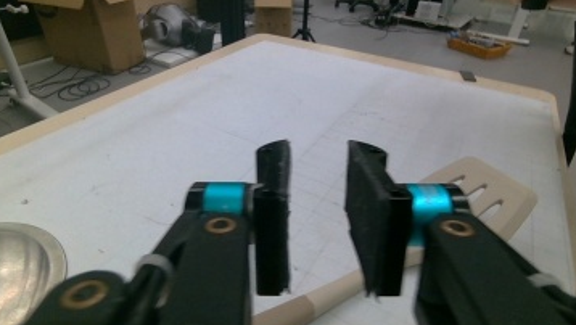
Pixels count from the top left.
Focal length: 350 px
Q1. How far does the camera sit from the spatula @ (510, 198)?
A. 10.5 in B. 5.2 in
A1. A

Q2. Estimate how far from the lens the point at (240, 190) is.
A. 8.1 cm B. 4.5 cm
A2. A

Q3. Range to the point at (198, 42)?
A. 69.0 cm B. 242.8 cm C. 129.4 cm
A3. B

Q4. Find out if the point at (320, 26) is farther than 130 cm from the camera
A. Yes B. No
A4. A

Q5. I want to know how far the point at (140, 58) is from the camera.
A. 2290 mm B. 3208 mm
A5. A

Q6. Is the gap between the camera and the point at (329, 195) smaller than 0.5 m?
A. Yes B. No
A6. A

